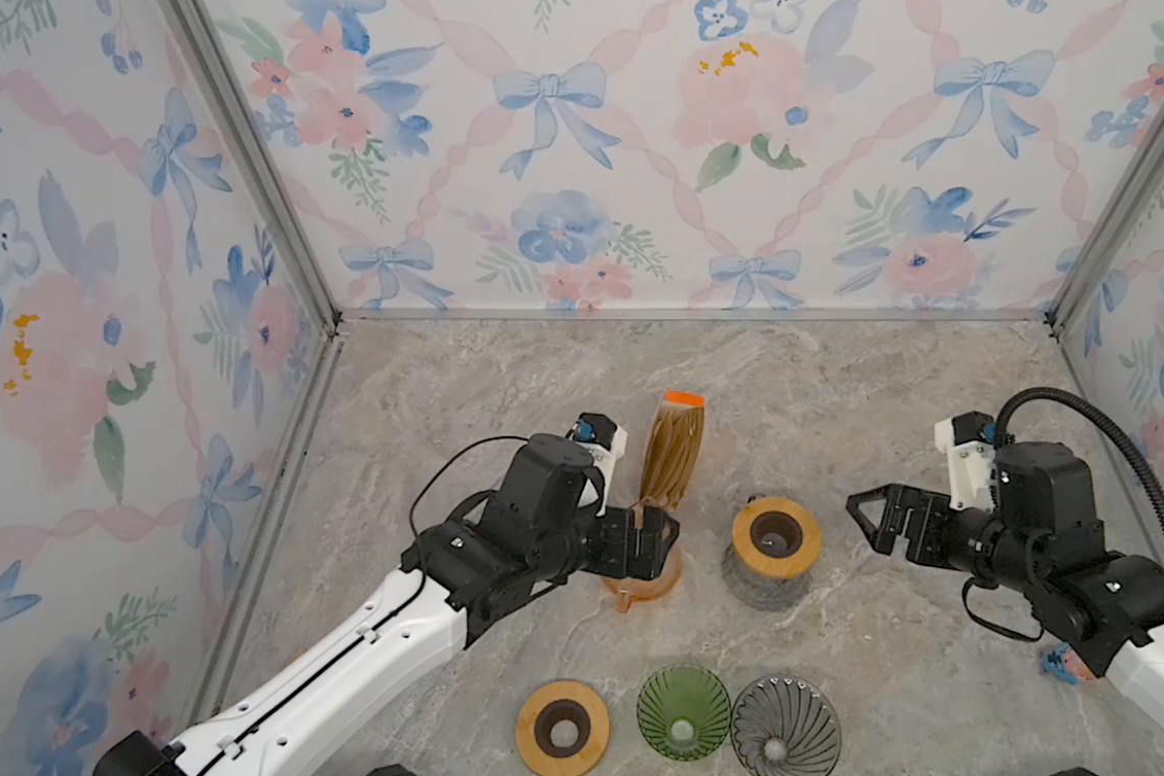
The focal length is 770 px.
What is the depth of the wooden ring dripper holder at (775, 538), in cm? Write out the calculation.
Edges: (744, 507), (806, 569)
Actual size ≈ 9.8 cm
Size in pixels = √((806 − 744)² + (569 − 507)²) = 88 px
Distance = focal length × actual size ÷ size in pixels = 770 × 9.8 ÷ 88 = 85.8 cm
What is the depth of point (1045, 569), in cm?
59.1
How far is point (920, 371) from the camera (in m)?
1.184
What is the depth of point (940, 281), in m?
1.244
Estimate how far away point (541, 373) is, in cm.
117.4
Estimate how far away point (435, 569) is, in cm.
55.9
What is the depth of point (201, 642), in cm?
94.0
